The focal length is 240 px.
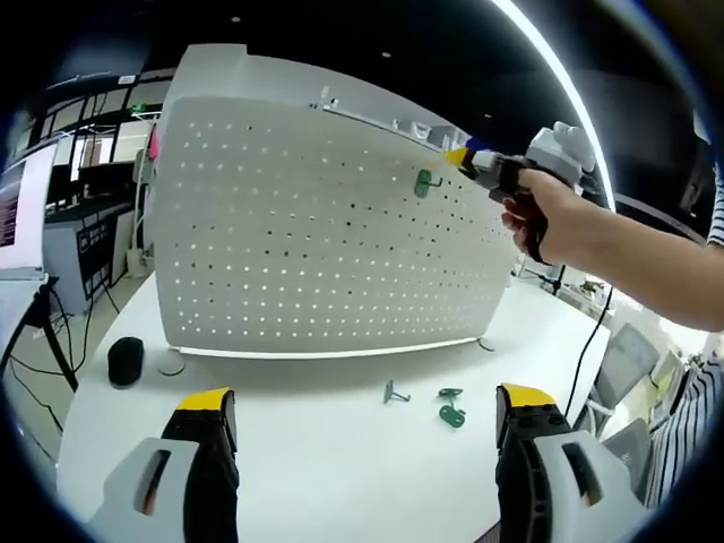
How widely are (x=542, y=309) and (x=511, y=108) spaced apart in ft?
8.963

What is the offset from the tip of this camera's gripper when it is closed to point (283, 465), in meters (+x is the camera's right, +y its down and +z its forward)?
(-0.087, 0.157, 0.071)

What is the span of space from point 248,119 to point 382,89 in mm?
3136

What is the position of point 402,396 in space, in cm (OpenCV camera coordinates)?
(6.0, 18.5, 34.3)

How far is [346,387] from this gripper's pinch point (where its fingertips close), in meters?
0.252

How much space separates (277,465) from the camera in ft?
0.634

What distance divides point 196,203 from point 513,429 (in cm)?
34.4

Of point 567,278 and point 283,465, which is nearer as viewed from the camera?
point 283,465

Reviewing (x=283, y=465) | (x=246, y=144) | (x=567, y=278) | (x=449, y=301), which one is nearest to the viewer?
(x=283, y=465)

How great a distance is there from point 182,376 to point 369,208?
37.2cm

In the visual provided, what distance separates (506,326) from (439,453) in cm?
60.5

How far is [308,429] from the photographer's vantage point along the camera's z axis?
0.836ft

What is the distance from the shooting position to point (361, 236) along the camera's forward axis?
339 millimetres

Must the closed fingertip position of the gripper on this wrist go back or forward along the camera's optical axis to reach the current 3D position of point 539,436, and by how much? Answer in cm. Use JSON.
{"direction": "back", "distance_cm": 7.5}

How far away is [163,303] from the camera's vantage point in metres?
0.255

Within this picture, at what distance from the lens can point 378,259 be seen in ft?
1.196

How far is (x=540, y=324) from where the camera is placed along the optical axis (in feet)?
2.645

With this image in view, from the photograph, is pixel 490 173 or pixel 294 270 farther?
pixel 294 270

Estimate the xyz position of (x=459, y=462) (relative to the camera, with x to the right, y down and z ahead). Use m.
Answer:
(0.129, 0.247, 0.234)

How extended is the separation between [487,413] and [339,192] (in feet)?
1.399

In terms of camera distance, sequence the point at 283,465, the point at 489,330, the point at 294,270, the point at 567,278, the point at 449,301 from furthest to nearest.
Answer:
the point at 567,278 > the point at 489,330 > the point at 449,301 > the point at 294,270 > the point at 283,465

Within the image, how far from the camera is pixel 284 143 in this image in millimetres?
247

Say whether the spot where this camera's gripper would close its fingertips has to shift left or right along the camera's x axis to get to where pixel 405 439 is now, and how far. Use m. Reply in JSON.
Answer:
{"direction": "right", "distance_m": 0.058}

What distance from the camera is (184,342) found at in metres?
0.289

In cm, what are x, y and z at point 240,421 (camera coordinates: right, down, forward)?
(-15.5, 17.8, 23.2)

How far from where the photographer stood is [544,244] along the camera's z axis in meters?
0.185

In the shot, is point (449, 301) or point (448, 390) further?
point (449, 301)
